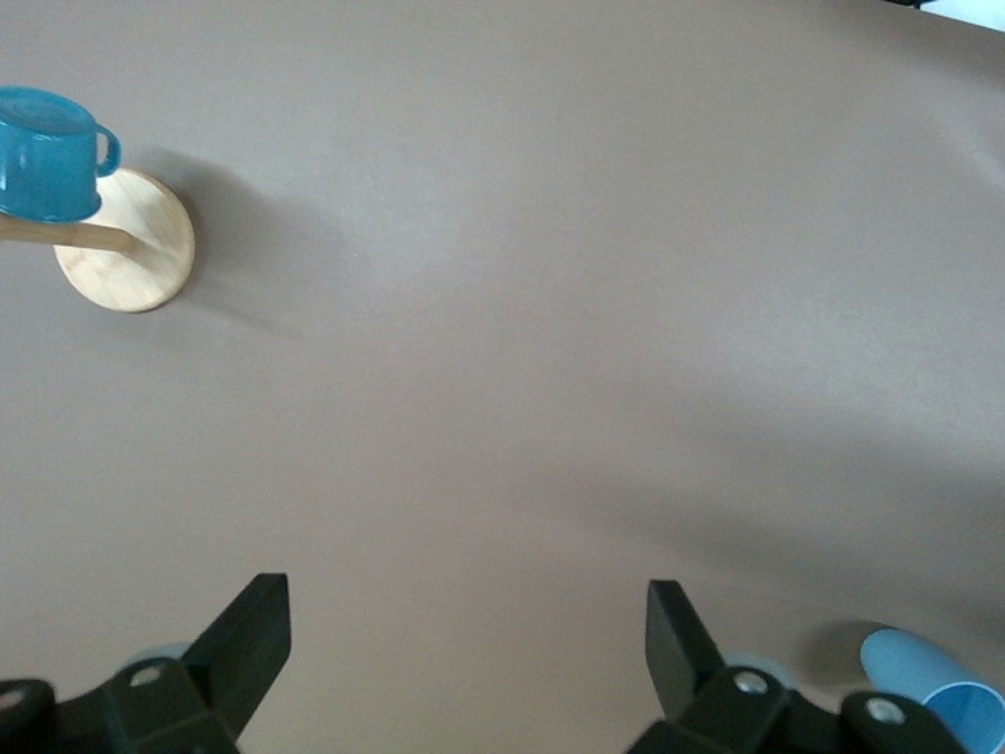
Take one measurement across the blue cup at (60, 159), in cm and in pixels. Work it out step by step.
Physical size ≈ 8.8 cm
Endpoints: (60, 96), (60, 222)
Size in pixels = 222 - 96 = 126 px
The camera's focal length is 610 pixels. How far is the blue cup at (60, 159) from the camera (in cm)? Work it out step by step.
Depth = focal length * physical size / size in pixels = 610 * 8.8 / 126 = 42.6 cm
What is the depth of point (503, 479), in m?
0.595
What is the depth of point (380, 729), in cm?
64.0
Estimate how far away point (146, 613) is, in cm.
63.1
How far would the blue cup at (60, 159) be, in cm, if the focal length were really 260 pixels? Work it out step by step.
Depth = focal length * physical size / size in pixels = 260 * 8.8 / 126 = 18.2 cm
